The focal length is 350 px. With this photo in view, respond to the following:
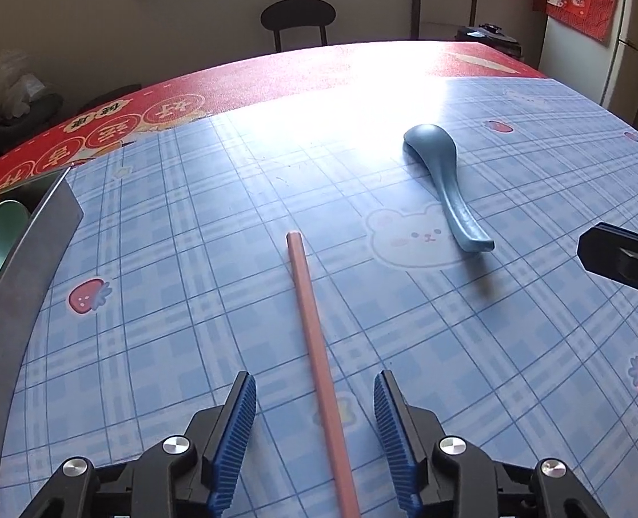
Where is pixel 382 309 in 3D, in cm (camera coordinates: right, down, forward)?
(2.8, 2.2, 15.2)

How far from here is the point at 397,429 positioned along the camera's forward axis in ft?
0.281

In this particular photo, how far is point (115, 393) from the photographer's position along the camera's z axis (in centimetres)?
12.6

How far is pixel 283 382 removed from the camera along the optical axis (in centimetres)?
13.0

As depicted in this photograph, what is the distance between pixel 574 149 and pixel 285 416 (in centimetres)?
34.4

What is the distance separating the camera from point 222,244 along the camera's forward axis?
0.185 m

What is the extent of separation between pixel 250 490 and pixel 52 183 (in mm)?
212

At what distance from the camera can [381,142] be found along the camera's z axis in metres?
0.256

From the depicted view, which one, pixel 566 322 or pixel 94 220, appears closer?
pixel 566 322

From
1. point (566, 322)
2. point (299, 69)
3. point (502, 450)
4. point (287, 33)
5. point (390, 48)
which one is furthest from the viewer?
point (287, 33)

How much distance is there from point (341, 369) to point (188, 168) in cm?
18.8

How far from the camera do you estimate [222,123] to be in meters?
0.296

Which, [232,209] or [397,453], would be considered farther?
[232,209]

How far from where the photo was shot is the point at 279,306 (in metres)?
0.156

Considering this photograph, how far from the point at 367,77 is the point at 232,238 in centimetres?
29.1

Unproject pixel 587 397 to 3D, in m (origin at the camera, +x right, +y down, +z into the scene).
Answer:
(0.120, 0.058, 0.114)

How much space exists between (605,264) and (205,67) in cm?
123.2

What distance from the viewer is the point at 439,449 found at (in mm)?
73

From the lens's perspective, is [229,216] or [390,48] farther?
[390,48]

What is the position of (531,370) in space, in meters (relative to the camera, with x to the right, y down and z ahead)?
(0.092, 0.046, 0.126)

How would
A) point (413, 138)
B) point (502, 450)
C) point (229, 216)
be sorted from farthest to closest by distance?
1. point (413, 138)
2. point (229, 216)
3. point (502, 450)

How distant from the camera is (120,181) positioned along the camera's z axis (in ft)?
0.794

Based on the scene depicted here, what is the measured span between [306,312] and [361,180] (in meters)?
0.107
